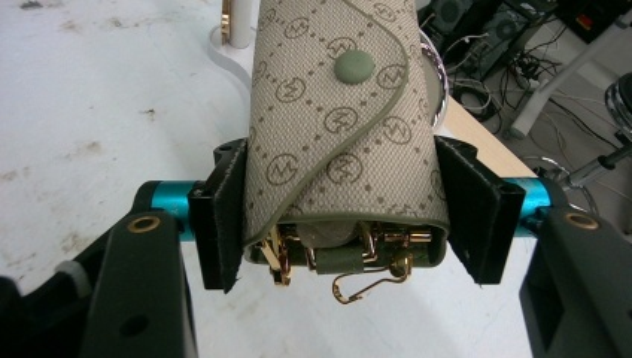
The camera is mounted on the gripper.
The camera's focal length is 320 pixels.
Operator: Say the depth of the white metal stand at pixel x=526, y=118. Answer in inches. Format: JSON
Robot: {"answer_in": 59.2}
